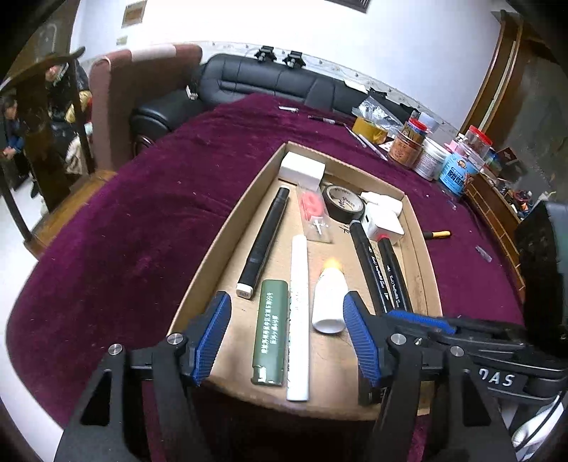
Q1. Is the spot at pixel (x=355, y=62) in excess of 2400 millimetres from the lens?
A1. No

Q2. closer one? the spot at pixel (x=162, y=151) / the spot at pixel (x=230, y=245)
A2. spot at pixel (x=230, y=245)

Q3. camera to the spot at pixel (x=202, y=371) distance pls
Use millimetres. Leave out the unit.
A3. 65

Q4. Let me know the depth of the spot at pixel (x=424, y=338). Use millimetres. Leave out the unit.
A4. 96

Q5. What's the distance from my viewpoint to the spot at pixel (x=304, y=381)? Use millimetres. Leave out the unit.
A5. 116

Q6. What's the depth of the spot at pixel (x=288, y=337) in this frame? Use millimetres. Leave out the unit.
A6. 140

